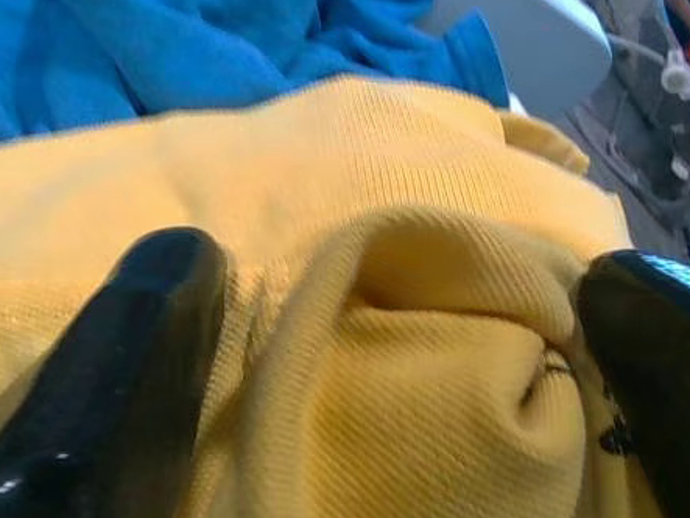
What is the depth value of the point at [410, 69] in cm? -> 21 cm
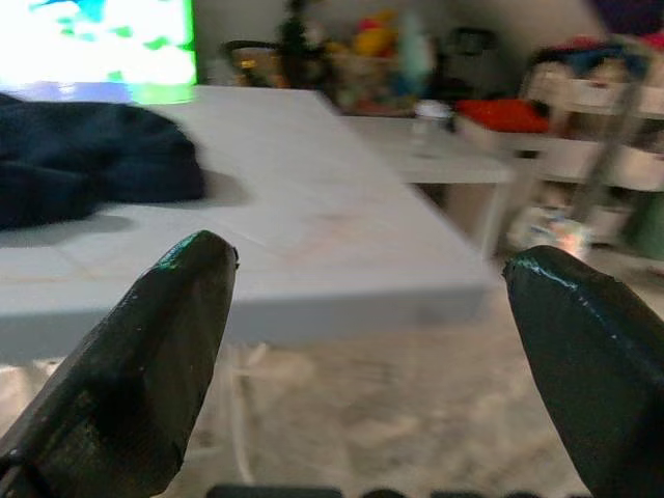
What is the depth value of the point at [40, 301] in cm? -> 24 cm
